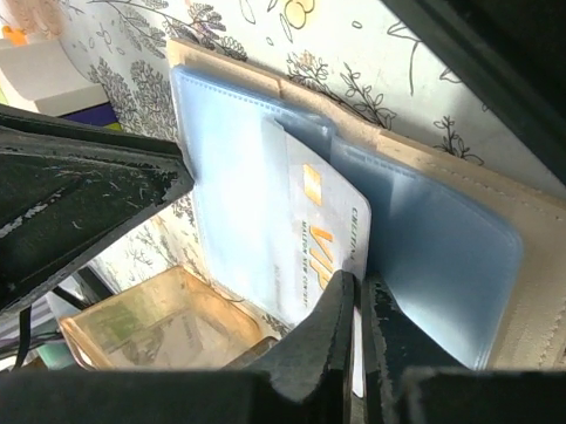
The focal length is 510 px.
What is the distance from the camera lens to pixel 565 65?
4.2cm

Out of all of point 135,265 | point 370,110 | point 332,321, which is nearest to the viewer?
point 332,321

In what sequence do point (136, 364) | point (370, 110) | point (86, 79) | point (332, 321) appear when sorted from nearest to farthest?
point (332, 321), point (370, 110), point (136, 364), point (86, 79)

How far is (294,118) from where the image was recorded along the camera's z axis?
0.150 meters

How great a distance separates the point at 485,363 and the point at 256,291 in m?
0.101

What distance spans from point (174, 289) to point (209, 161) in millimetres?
110

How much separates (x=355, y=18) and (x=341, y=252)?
0.215 feet

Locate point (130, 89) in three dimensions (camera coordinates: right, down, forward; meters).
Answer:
(-0.068, -0.056, 0.243)

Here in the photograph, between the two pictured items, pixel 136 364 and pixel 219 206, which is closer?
pixel 219 206

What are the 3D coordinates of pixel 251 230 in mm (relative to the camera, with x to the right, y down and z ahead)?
(-11, 7, 189)

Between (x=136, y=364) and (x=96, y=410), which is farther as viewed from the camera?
(x=136, y=364)

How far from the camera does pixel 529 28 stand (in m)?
0.043

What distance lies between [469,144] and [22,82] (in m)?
0.234

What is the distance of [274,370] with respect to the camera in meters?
0.076

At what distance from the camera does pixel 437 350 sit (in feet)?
0.271

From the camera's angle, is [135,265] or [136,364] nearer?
[136,364]

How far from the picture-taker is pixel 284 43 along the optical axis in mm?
149

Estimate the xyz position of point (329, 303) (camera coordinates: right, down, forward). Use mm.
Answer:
(10, 20, 110)

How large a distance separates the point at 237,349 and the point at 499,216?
0.171m

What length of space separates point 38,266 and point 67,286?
325 millimetres

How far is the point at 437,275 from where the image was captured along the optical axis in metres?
0.129

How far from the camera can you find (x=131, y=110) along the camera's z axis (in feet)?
0.833

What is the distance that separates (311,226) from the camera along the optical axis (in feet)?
0.523
